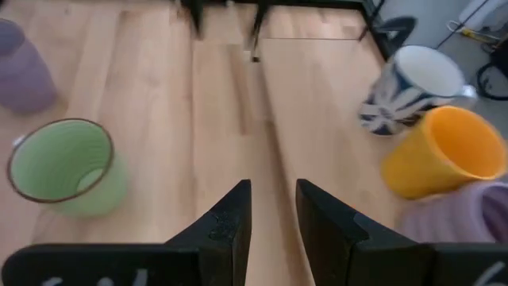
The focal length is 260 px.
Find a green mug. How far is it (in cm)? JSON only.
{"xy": [66, 170], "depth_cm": 29.3}
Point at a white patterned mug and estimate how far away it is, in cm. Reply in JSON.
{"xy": [421, 83], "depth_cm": 29.0}
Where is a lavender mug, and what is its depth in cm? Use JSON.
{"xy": [464, 217], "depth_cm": 22.8}
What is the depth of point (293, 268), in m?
0.319
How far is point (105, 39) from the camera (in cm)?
45.7
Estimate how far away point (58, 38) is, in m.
0.443
